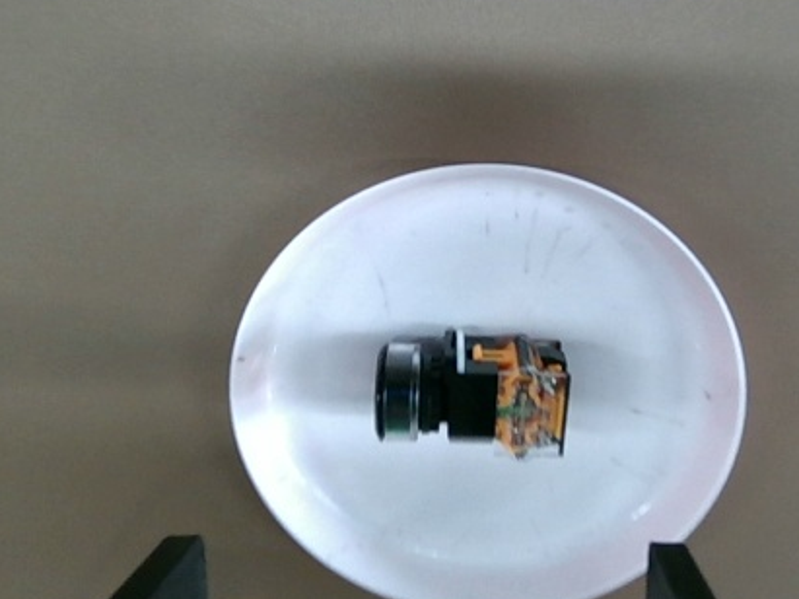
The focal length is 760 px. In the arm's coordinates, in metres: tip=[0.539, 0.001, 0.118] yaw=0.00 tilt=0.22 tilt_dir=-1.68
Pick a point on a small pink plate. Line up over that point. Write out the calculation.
Small pink plate: at (613, 282)
Going straight down, the gripper lands at: (454, 366)
Offset right in the picture ≈ 0.057 m
Offset up in the picture ≈ 0.021 m
Picture right, in the arm's axes = (cos(yaw), sin(yaw)) = (cos(0.00), sin(0.00)) = (1.000, 0.000)
Picture up, in the arm's axes = (-sin(yaw), cos(yaw)) = (0.000, 1.000)
Move = offset right × picture right + offset up × picture up = 0.057 × (1.000, 0.000) + 0.021 × (0.000, 1.000) = (0.057, 0.021) m
Goal = tip + move = (0.539, 0.001) + (0.057, 0.021) = (0.596, 0.022) m
Length of the move = √(0.057² + 0.021²) = 0.061 m
Lined up already (within 0.02 m)? 0.061 ≥ 0.02, so no
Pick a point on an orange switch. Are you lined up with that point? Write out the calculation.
Orange switch: at (467, 391)
Going straight down, the gripper lands at: (454, 366)
Offset right in the picture ≈ 0.004 m
Offset up in the picture ≈ -0.008 m
Picture right, in the arm's axes = (cos(yaw), sin(yaw)) = (cos(0.00), sin(0.00)) = (1.000, 0.000)
Picture up, in the arm's axes = (-sin(yaw), cos(yaw)) = (0.000, 1.000)
Move = offset right × picture right + offset up × picture up = 0.004 × (1.000, 0.000) + (-0.008) × (0.000, 1.000) = (0.004, -0.008) m
Goal = tip + move = (0.539, 0.001) + (0.004, -0.008) = (0.543, -0.007) m
Length of the move = √(0.004² + (-0.008)²) = 0.009 m
Lined up (within 0.02 m)? 0.009 < 0.02, so yes
